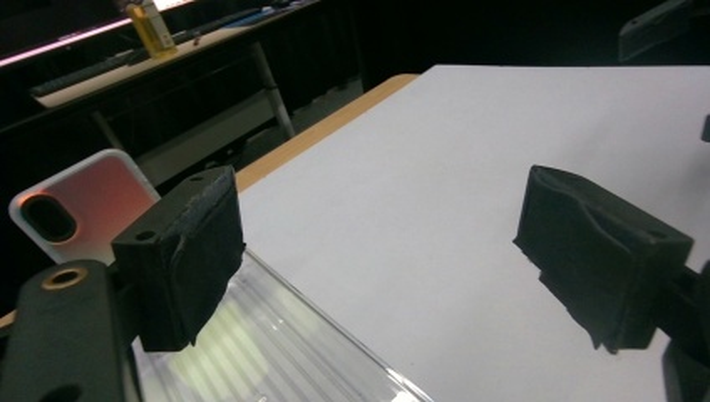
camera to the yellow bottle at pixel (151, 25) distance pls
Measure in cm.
110.7 cm.
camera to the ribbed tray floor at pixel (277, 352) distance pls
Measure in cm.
25.9 cm.
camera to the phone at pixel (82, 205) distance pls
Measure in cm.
23.7 cm.
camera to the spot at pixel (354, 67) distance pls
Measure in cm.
268.1 cm.
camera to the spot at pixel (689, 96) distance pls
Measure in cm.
39.5 cm.
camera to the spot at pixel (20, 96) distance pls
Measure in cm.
120.2 cm.
